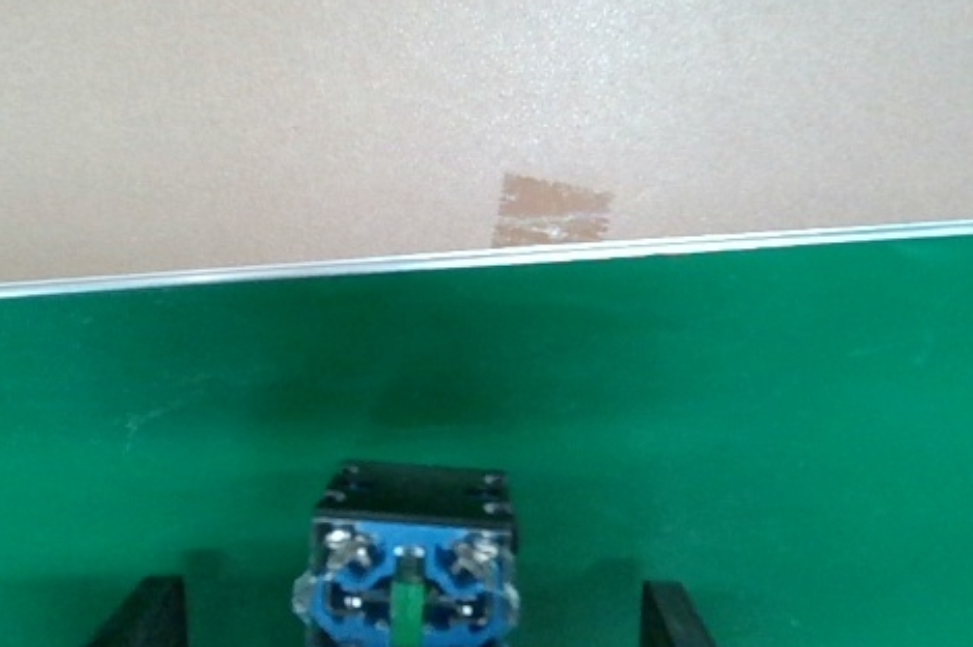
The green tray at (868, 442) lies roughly 3.6 inches from the fingertips.
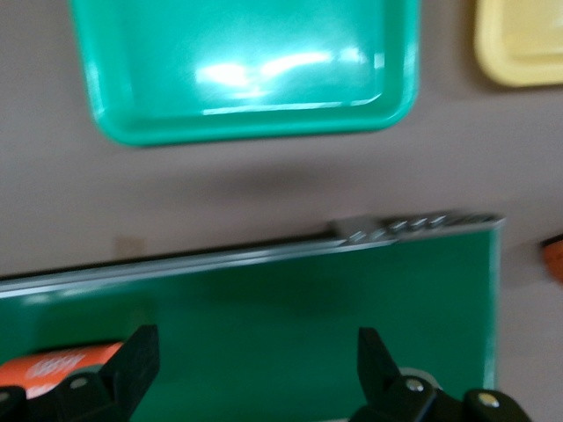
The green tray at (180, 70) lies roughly 8.8 inches from the fingertips.
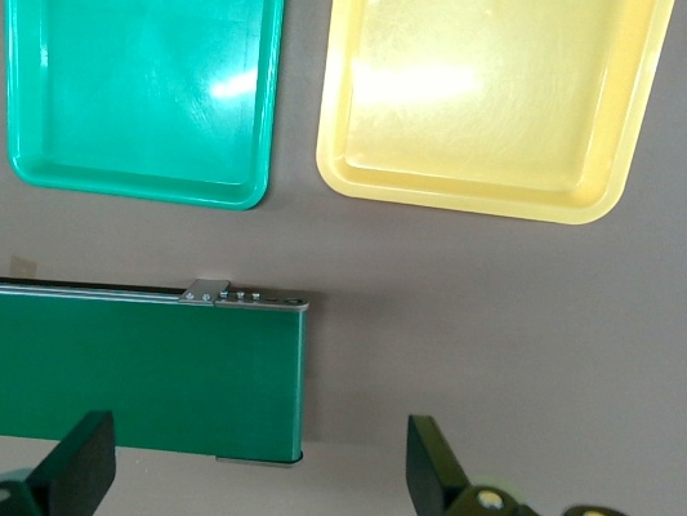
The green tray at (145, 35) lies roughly 16.2 inches from the fingertips.
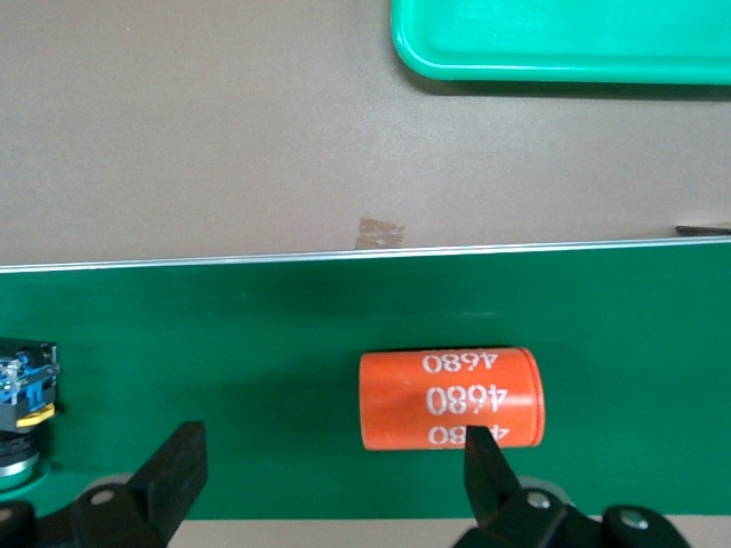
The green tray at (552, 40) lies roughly 10.0 inches from the fingertips.
